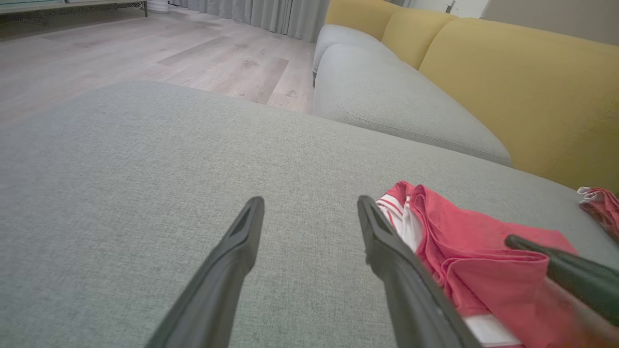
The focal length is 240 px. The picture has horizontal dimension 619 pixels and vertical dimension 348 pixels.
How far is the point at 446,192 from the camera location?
1.014 feet

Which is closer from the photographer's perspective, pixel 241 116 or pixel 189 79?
pixel 241 116

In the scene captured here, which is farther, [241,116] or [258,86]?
[258,86]

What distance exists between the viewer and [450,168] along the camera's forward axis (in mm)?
369

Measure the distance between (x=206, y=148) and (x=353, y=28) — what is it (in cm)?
262.6

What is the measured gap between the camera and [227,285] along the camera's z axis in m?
0.066

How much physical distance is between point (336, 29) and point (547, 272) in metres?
2.328

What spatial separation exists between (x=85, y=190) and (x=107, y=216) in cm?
3.9

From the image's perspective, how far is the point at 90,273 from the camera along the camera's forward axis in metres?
0.151

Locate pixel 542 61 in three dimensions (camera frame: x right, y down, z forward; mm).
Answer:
(720, -381, 687)

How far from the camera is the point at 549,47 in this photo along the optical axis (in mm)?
688

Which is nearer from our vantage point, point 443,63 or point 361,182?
point 361,182

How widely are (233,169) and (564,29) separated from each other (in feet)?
4.921

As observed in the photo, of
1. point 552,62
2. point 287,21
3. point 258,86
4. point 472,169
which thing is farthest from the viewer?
point 287,21

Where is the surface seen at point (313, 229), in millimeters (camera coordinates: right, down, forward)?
(3, 41, 216)

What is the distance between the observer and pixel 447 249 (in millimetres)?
186

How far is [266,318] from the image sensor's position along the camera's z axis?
157mm

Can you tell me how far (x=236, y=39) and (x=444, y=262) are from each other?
272.0 cm

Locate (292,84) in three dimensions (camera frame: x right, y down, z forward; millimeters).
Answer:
(-121, -717, 1679)

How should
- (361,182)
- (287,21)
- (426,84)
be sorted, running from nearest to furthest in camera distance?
(361,182) < (426,84) < (287,21)

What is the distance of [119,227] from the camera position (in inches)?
7.00

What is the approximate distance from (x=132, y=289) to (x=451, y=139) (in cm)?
70.5

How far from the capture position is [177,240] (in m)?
0.180
